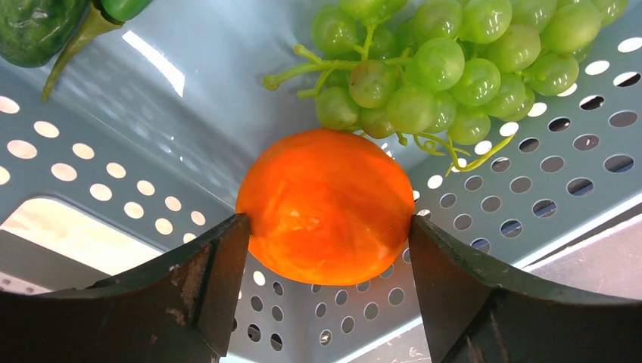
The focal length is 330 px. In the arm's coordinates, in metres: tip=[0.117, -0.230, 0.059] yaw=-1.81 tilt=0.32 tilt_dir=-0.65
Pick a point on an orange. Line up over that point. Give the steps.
Orange: at (326, 203)
Where the gripper would land: (326, 223)
Error right in the picture ≈ -0.001 m
Error up in the picture ≈ 0.020 m
Picture right, in the arm's axes = (cos(yaw), sin(yaw)) = (cos(-1.81), sin(-1.81)) = (-0.237, -0.972)
Picture up, in the arm's axes = (-sin(yaw), cos(yaw)) = (0.972, -0.237)
Move = error right · picture right + error up · picture up = -0.001 · (-0.237, -0.972) + 0.020 · (0.972, -0.237) = (0.020, -0.004) m
Goal = tip + move = (0.117, -0.230) + (0.020, -0.004) = (0.137, -0.234) m
Distance to move = √(0.020² + (-0.004)²) = 0.02040 m
Lined up already (within 0.02 m)? 0.02040 ≥ 0.02, so no
